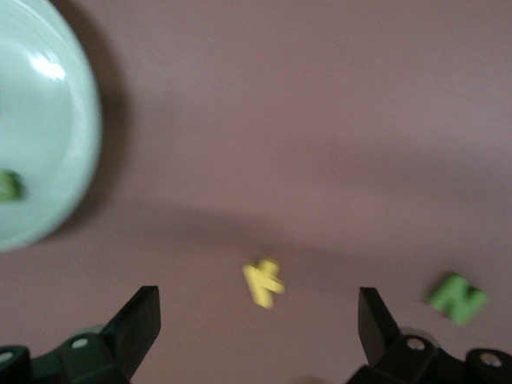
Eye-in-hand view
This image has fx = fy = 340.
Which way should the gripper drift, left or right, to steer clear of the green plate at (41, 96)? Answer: Right
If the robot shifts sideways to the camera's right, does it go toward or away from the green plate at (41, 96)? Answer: Away from
